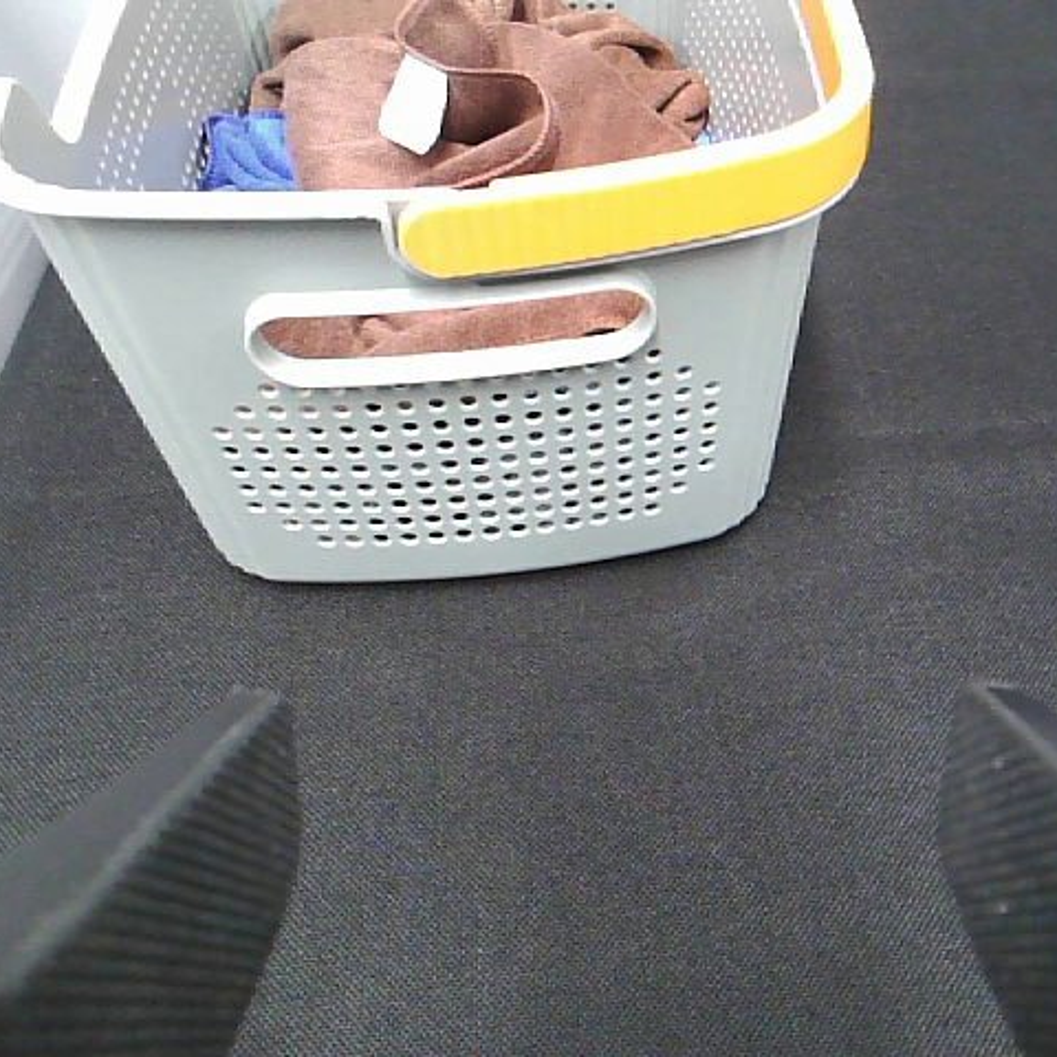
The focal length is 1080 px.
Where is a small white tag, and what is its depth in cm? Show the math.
Location: (412, 102)
Edges: (400, 146), (435, 65)
Size in pixels = sqrt((435 - 400)^2 + (146 - 65)^2) = 88 px
Real size: about 3.5 cm
Depth = focal length * real size / size in pixels = 1080 * 3.5 / 88 = 43.0 cm
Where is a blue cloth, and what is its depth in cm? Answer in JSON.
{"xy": [254, 153], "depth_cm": 49.2}
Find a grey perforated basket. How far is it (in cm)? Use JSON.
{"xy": [489, 441], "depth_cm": 36.3}
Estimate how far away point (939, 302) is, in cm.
53.1
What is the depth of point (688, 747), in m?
0.381
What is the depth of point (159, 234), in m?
0.293
